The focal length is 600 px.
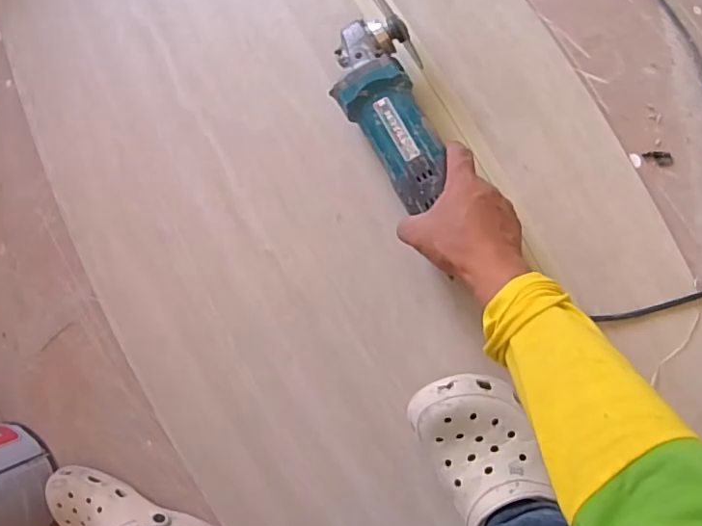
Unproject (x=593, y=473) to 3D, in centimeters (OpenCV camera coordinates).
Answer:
(13.8, 12.0, 30.8)

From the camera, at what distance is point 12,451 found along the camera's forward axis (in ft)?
2.17

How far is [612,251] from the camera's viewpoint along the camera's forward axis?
1.836ft

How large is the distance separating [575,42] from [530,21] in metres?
0.05

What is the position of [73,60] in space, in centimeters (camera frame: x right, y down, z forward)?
(-38.0, -28.1, 71.7)

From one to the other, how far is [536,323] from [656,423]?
0.393ft

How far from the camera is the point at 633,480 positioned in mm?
291

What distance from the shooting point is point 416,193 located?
541 millimetres

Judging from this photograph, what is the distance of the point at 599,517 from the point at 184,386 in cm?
49.4

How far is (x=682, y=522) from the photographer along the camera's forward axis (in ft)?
0.81

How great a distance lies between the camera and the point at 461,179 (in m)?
0.51

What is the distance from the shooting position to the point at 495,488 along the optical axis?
508 millimetres

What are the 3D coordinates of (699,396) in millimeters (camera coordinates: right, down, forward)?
(360, 133, 533)

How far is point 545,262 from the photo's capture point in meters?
0.57

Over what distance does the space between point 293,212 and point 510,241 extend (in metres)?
0.24

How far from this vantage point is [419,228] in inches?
20.30
